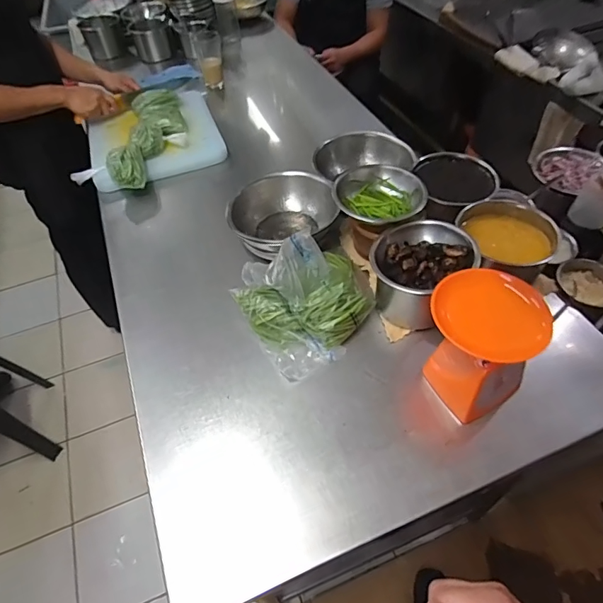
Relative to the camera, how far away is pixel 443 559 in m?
1.289

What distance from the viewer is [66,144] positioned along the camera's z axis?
1.233 metres

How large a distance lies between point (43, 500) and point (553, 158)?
1.784m

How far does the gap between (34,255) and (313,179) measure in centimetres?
191.6

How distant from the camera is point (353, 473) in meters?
0.645

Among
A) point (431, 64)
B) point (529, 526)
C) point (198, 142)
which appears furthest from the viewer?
point (431, 64)

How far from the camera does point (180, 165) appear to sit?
111.5 cm

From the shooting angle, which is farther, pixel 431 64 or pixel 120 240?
pixel 431 64

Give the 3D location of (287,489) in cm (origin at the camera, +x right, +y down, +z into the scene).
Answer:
(-2.0, 27.6, 64.4)

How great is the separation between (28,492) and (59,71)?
1325mm

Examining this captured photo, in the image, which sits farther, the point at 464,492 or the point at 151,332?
the point at 151,332

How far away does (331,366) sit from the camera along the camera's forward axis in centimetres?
75.3

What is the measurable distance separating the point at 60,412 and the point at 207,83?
128.4 centimetres

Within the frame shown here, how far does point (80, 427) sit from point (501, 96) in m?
1.990

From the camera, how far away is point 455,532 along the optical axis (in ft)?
4.333

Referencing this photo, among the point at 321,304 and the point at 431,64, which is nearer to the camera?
the point at 321,304

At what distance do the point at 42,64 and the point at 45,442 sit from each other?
1194 millimetres

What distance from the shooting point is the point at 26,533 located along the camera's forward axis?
1.380m

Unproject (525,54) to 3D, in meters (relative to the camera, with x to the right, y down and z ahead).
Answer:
(0.767, -0.847, 1.501)

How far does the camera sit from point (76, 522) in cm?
139.3

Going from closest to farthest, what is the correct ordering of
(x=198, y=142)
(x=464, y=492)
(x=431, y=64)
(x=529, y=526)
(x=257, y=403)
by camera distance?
1. (x=464, y=492)
2. (x=257, y=403)
3. (x=198, y=142)
4. (x=529, y=526)
5. (x=431, y=64)

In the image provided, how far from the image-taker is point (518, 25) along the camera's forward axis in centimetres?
173.1

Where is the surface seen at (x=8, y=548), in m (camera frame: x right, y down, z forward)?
(-0.909, 0.766, 1.362)
